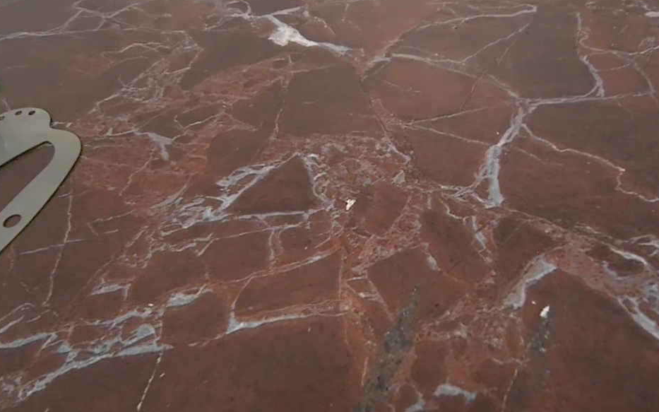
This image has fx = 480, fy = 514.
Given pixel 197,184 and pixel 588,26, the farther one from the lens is pixel 588,26.
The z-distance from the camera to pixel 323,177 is 25 cm.
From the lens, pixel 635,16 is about 31 cm away.
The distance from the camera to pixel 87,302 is 23 cm.
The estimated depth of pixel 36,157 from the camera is 30 cm.
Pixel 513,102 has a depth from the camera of 27 cm.
